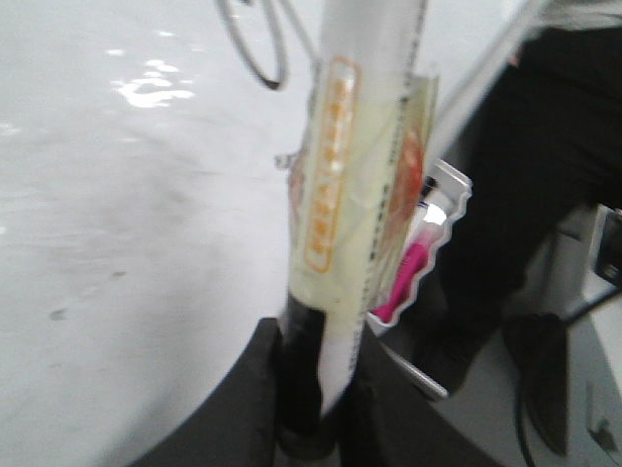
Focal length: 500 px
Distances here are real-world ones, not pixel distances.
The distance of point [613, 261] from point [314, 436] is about 38.8 centimeters.
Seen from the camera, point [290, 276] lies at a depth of 8.8 centimeters.
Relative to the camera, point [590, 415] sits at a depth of 40.3 centimeters.
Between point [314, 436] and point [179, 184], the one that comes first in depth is point [314, 436].
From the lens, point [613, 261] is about 39.9 centimeters away.
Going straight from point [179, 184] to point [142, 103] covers 2.7 centimeters.
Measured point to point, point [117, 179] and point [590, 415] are 41.2 centimeters apart.
